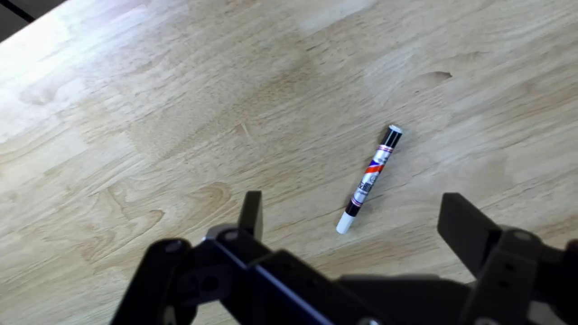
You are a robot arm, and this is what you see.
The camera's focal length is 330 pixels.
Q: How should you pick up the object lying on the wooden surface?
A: Close your jaws gently across the middle of its narrow barrel, since it could roll if nudged.
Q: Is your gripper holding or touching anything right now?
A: No, the gripper's jaws are open and empty.
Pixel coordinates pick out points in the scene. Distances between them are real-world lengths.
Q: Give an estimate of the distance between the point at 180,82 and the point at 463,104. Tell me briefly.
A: Just about 30.6 cm.
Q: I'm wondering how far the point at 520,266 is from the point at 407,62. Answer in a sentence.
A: I get 28.9 cm.
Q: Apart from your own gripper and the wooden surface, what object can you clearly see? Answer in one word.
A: Marker
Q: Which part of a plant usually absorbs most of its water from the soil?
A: The roots
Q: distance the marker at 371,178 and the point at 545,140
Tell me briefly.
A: 19.3 cm
